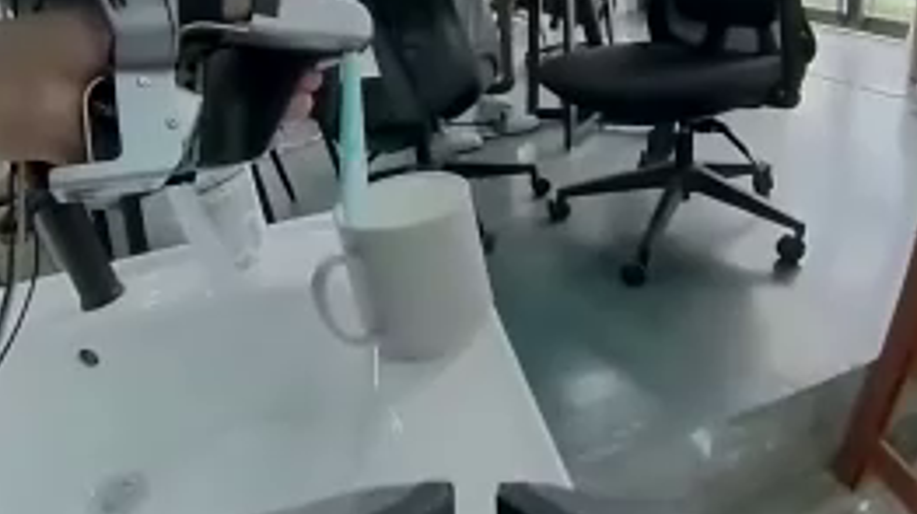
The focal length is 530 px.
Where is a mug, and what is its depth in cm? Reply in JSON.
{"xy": [414, 267], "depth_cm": 28.4}
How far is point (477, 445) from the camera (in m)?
0.26
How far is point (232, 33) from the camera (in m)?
0.24
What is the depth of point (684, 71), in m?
1.02
